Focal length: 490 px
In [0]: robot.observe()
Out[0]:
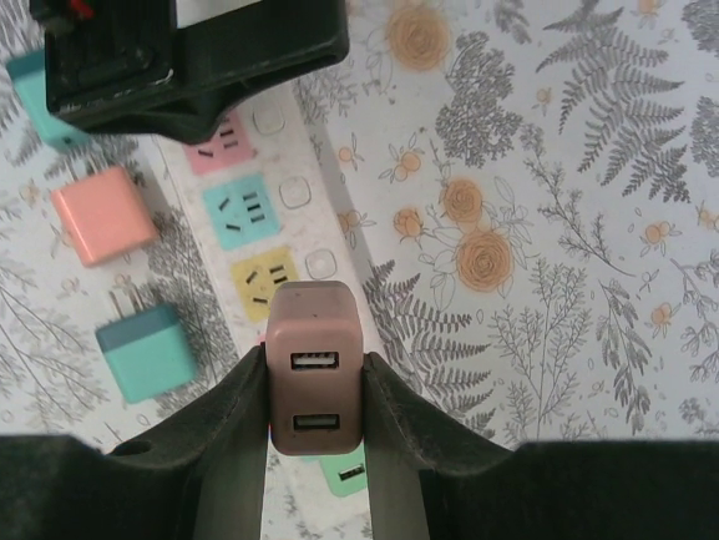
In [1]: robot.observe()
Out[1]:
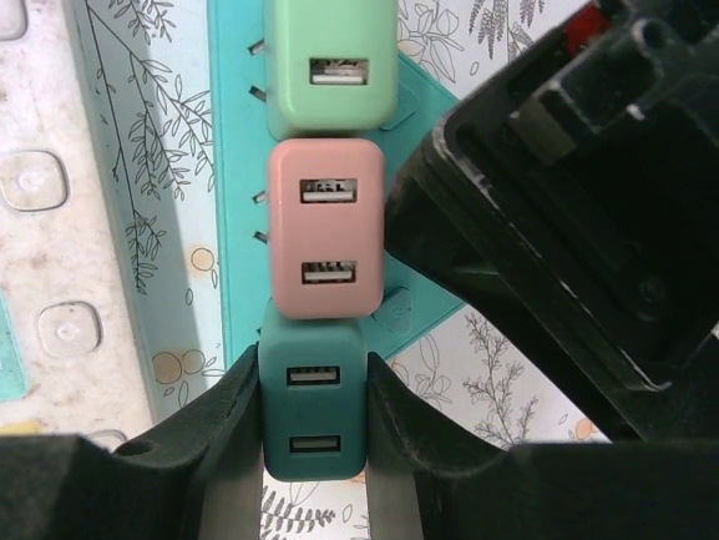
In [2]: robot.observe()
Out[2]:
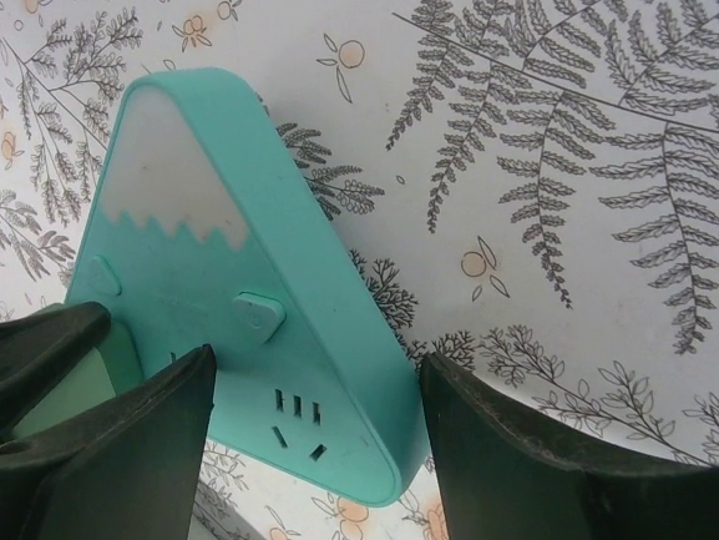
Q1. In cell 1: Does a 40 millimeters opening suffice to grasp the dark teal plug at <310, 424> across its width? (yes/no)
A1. Yes.

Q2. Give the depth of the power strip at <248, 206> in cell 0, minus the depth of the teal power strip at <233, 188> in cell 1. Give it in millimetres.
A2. 121 millimeters.

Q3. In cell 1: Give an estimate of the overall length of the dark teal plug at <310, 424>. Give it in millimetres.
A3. 40 millimeters.

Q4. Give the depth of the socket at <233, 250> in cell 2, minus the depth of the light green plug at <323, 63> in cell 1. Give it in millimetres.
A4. 24 millimeters.

